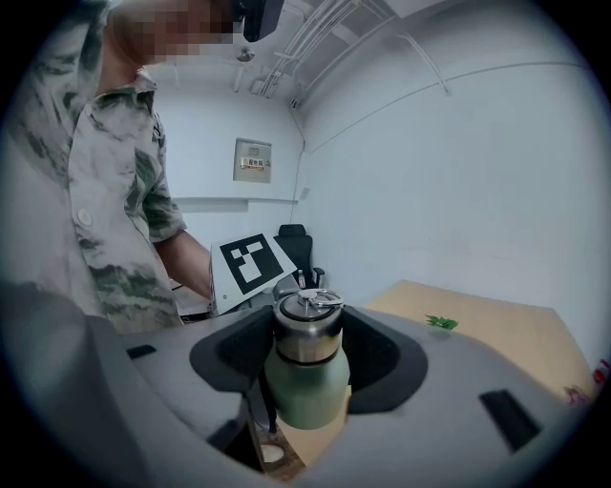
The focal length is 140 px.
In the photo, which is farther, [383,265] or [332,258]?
[332,258]

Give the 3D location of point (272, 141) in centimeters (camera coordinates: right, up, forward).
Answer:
(-50.8, 148.2, 192.4)

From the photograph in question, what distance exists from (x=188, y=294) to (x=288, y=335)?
228.8 cm

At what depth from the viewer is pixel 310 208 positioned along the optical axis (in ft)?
6.940

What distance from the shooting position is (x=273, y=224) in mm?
2112

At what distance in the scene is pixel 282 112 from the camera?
6.318ft

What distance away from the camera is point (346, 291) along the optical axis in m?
1.594

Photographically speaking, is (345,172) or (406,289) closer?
(406,289)

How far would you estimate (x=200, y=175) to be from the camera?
1.503m

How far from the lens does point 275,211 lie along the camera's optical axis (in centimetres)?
210.6

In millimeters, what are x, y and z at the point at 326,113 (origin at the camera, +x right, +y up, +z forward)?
(290, 1736, 1622)

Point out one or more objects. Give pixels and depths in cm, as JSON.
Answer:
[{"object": "lid", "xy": [307, 329], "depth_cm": 8.3}]

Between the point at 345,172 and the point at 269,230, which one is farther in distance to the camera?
the point at 269,230

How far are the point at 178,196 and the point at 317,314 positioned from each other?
2121 millimetres

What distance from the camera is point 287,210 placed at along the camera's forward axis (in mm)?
2198

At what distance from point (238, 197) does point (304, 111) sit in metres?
1.914

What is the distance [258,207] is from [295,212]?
0.584m

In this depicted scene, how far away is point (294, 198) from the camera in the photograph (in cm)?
220.3
